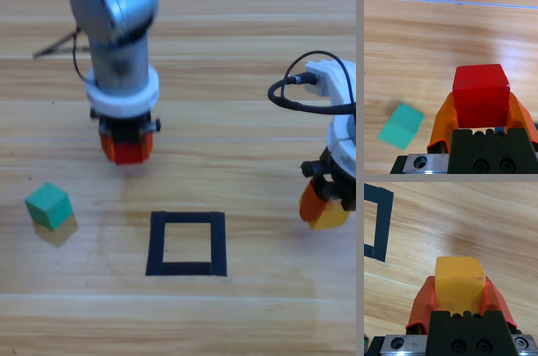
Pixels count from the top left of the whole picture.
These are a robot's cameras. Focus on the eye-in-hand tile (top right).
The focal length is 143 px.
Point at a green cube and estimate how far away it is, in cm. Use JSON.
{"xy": [401, 125], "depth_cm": 18.4}
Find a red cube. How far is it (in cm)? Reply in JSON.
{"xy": [480, 94], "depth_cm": 10.5}
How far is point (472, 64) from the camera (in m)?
0.18
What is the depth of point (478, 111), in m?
0.11
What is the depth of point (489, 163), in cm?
6.3
